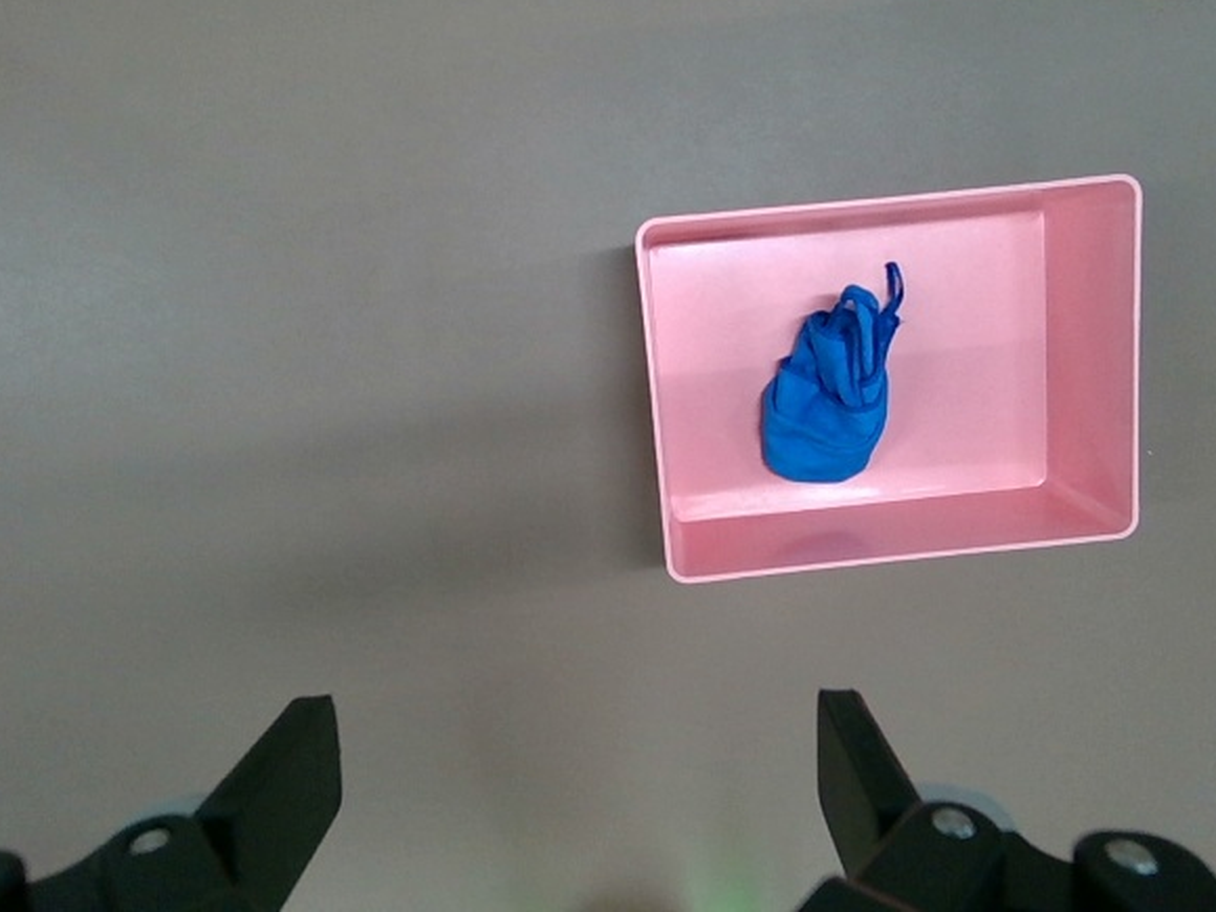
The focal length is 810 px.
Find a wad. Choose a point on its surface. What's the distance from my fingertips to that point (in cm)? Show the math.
Where the fingertips would meet: at (578, 707), depth ≈ 16.4 cm
Wad: at (827, 399), depth ≈ 60.0 cm
Forward = object depth - fingertip depth = 60.0 - 16.4 = 43.6 cm
Right of the fingertips ≈ 15.5 cm
Down from the fingertips ≈ -6.9 cm
Total distance = √(forward² + right² + down²) = √(43.6² + 15.5² + (-6.9)²) = 46.8 cm
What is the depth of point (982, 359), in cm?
62.2
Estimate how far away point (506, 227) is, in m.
0.602
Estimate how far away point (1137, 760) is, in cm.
68.6
